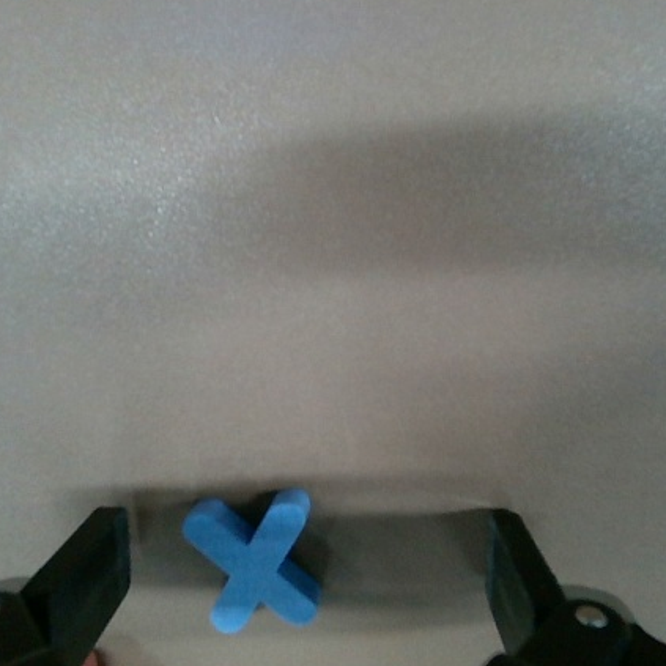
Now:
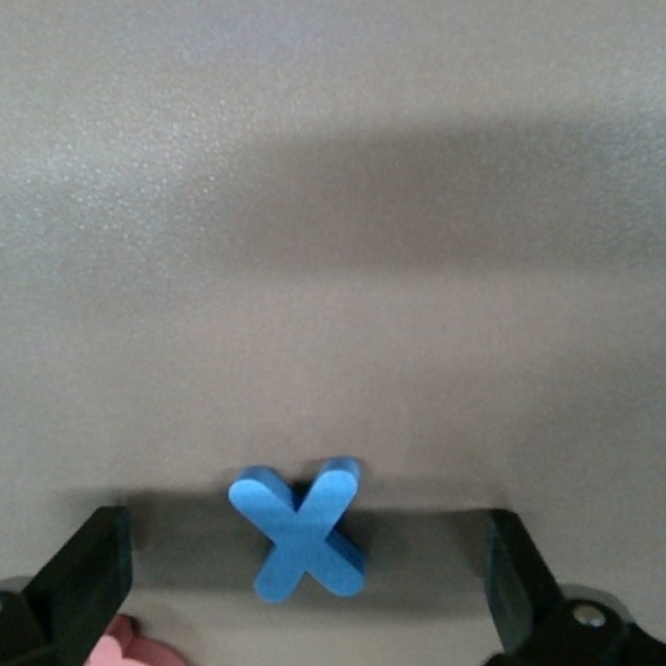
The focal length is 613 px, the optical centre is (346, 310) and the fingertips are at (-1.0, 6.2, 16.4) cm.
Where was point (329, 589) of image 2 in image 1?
[284, 619]
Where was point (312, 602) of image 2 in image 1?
[270, 628]
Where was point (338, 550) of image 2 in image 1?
[290, 581]
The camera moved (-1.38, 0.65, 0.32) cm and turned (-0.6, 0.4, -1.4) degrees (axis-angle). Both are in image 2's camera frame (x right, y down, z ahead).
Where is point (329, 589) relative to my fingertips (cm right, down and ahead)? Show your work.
In image 1: (284, 619)
Lens distortion: small
Corrected for the turn = (284, 619) rotated by (0.6, -0.4, 1.4) degrees = (273, 610)
Parallax in x = 273 − 329 = -56 px
Pixels from centre = 273 − 346 = -73 px
Depth = (focal length × move right − pixels from centre × move ahead) ÷ parallax = (613 × (-1.38) − (-73) × 0.32) ÷ (-56) = (-845.94 − (-23.36)) ÷ (-56) = -822.58 ÷ (-56) = 14.7 cm
Right of the camera = (x − centre x) × depth ÷ focal length = (329 − 346) × 14.7 ÷ 613 = -0.4 cm
Down from the camera = (y − centre y) × depth ÷ focal length = (589 − 310) × 14.7 ÷ 613 = 6.7 cm
From the fingertips = (right, down, depth) − fingertips = (-0.4, 6.7, 14.7) − (-1.0, 6.2, 16.4) = (0.6, 0.5, -1.7) cm
Between the fingers? yes
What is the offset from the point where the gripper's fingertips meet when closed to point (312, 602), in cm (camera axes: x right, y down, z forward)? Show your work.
In image 1: (270, 628)
Lens distortion: small
Corrected for the turn = (270, 628) rotated by (0.6, -0.4, 1.4) degrees = (258, 618)
Parallax in x = 258 − 312 = -54 px
Pixels from centre = 258 − 346 = -88 px
Depth = (focal length × move right − pixels from centre × move ahead) ÷ parallax = (613 × (-1.38) − (-88) × 0.32) ÷ (-54) = (-845.94 − (-28.16)) ÷ (-54) = -817.78 ÷ (-54) = 15.1 cm
Right of the camera = (x − centre x) × depth ÷ focal length = (312 − 346) × 15.1 ÷ 613 = -0.8 cm
Down from the camera = (y − centre y) × depth ÷ focal length = (602 − 310) × 15.1 ÷ 613 = 7.2 cm
From the fingertips = (right, down, depth) − fingertips = (-0.8, 7.2, 15.1) − (-1.0, 6.2, 16.4) = (0.2, 1.0, -1.3) cm
Between the fingers? yes
